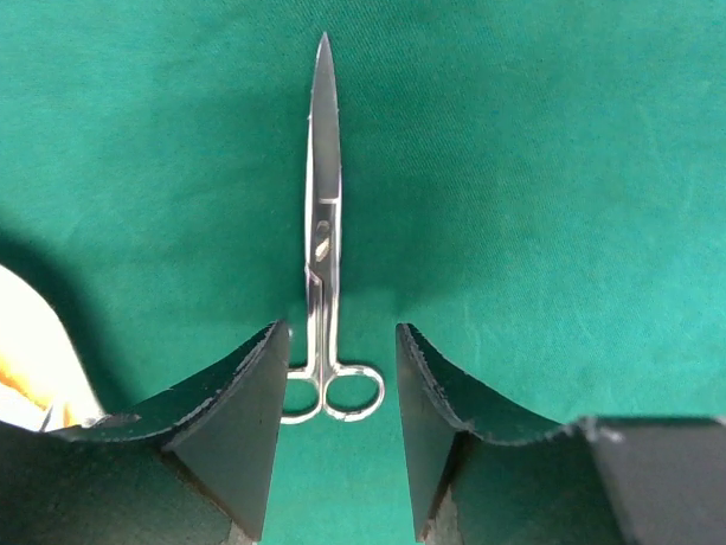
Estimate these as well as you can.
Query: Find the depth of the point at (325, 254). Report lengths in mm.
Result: 142 mm or so.
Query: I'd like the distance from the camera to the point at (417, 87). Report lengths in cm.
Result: I'd say 11.5 cm.
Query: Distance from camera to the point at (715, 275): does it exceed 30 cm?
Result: Nope
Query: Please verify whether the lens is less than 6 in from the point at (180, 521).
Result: Yep
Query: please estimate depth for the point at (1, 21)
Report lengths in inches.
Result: That's 3.8 in.
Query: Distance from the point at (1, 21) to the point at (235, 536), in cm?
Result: It comes to 11.4 cm.
